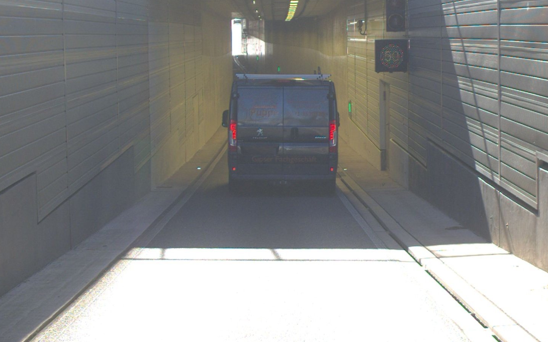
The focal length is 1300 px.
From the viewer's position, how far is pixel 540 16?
12766mm

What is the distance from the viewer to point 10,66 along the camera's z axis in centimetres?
1104

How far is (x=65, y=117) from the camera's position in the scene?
45.0 feet

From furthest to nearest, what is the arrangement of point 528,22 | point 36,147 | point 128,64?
point 128,64 → point 528,22 → point 36,147

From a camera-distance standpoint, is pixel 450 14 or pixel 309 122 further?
pixel 309 122

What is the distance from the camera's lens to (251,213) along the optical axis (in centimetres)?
1968

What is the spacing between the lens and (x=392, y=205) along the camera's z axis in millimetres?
21130

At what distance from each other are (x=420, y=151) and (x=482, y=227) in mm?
7890

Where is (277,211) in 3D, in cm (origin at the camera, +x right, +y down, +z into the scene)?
(5, 63, 2022)

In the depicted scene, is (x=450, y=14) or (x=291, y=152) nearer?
(x=450, y=14)

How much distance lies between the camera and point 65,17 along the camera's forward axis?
1382 cm

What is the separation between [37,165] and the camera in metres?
12.1

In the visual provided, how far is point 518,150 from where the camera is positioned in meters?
14.1

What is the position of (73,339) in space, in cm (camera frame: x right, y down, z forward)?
(-138, 115, 896)

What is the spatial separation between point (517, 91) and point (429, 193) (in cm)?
897

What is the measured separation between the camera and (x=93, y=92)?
51.8 feet

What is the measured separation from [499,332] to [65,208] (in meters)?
5.75

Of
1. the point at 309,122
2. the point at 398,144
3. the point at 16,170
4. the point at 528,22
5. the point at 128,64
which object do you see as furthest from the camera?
the point at 398,144

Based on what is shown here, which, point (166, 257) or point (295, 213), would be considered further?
point (295, 213)

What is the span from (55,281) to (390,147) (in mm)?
20182

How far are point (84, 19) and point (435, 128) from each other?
850 centimetres

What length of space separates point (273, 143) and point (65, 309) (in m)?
13.3

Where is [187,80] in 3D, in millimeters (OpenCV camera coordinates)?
(-2062, -2158, 31076)
